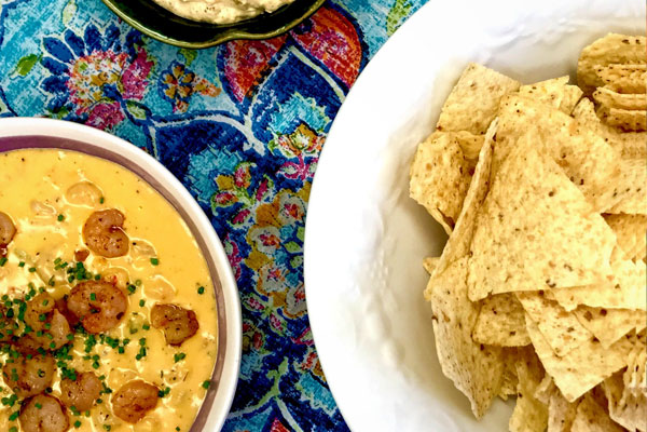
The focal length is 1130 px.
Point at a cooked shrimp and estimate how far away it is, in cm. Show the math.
Position in the image: (97, 305)
Opposite edges: (68, 297), (125, 312)
Size in pixels = √((125 - 68)² + (312 - 297)²) = 59 px
Actual size ≈ 2.7 cm
Depth = focal length · actual size / size in pixels = 1130 · 2.7 / 59 = 51.7 cm
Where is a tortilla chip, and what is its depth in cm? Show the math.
Position in the image: (535, 229)
Opposite edges: (535, 130), (537, 289)
Size in pixels = √((537 - 535)² + (289 - 130)²) = 159 px
Actual size ≈ 6.4 cm
Depth = focal length · actual size / size in pixels = 1130 · 6.4 / 159 = 45.5 cm
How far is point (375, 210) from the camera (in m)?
0.479
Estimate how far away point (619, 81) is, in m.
0.468
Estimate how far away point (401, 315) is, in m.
0.488
